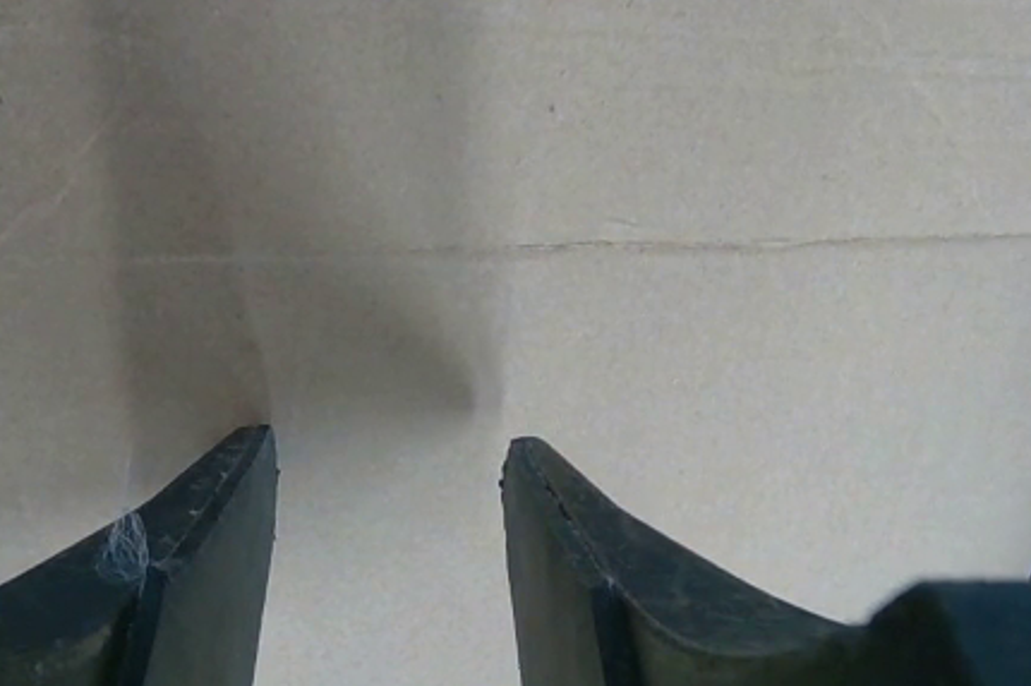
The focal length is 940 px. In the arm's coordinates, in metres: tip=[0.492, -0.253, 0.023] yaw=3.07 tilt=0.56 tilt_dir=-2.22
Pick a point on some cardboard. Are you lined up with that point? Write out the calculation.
Cardboard: pixel (408, 142)
Where the gripper would land: (365, 421)
Offset right in the picture ≈ 0.007 m
Offset up in the picture ≈ 0.046 m
Picture right, in the arm's axes = (cos(yaw), sin(yaw)) = (cos(3.07), sin(3.07)) = (-0.997, 0.072)
Picture up, in the arm's axes = (-sin(yaw), cos(yaw)) = (-0.072, -0.997)
Move = offset right × picture right + offset up × picture up = 0.007 × (-0.997, 0.072) + 0.046 × (-0.072, -0.997) = (-0.010, -0.045) m
New position = tip + move = (0.492, -0.253) + (-0.010, -0.045) = (0.482, -0.298) m
Distance to move = √((-0.010)² + (-0.045)²) = 0.046 m
Lined up (within 0.02 m)? 0.046 ≥ 0.02, so no
